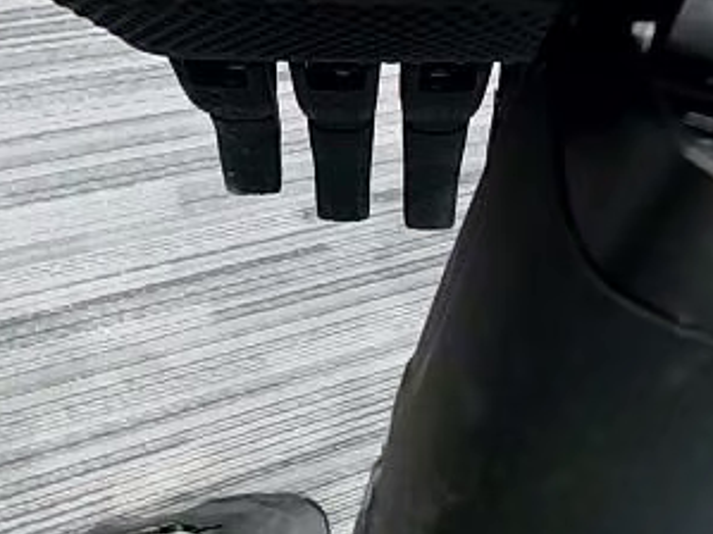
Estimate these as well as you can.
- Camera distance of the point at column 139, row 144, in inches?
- 23.7 inches.
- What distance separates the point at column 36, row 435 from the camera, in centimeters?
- 57.3 centimeters.
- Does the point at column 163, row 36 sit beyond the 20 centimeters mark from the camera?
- No.
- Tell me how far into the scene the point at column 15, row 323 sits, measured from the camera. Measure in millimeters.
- 575 millimeters.
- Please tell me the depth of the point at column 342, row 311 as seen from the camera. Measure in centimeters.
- 62.5 centimeters.
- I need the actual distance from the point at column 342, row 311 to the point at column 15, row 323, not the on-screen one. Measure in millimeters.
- 248 millimeters.
